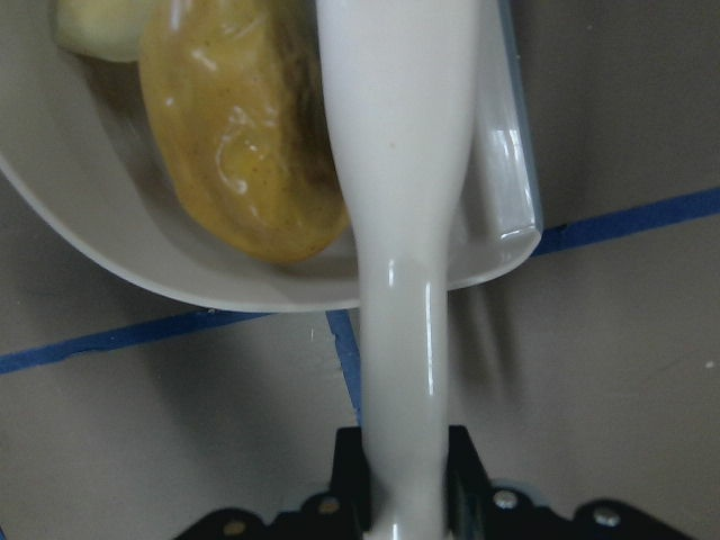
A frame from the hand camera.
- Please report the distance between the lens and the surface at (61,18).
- roughly 0.189 m
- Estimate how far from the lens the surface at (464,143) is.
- roughly 0.125 m
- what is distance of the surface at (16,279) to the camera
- roughly 0.250 m
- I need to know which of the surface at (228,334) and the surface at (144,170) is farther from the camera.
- the surface at (228,334)
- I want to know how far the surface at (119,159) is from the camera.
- roughly 0.196 m
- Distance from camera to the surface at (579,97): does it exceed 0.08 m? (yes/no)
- yes
